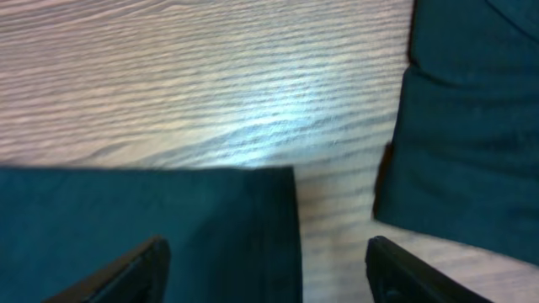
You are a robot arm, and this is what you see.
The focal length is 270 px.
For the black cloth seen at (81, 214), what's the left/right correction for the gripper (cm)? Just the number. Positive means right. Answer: -11.4
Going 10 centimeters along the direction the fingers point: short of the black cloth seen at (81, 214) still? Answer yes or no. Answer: No
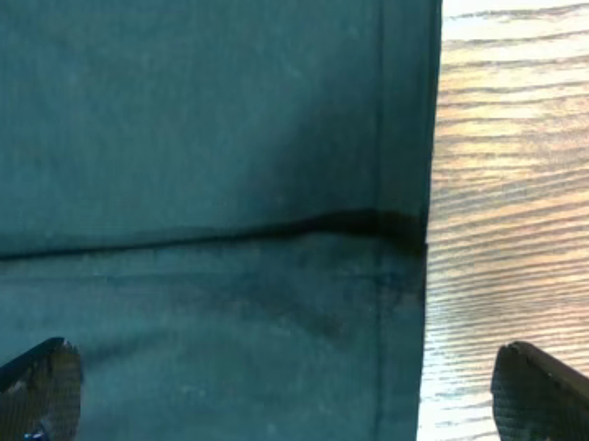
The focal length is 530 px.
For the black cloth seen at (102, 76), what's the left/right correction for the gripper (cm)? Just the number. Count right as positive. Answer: -7.0
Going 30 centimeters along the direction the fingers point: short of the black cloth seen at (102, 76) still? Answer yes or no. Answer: No
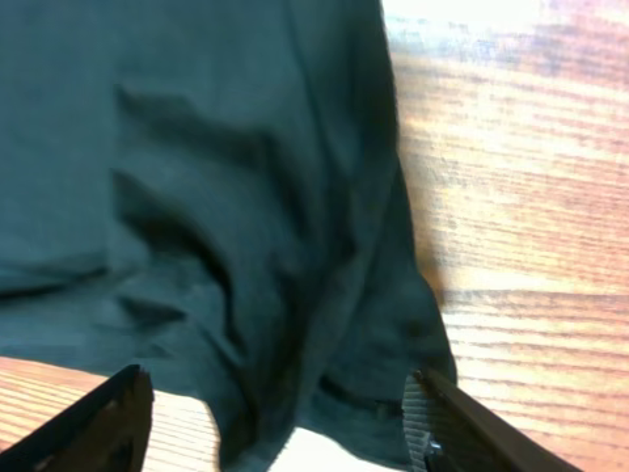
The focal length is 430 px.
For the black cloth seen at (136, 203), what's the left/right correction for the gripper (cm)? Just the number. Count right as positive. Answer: -6.4
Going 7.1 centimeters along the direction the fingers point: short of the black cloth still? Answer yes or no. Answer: Yes
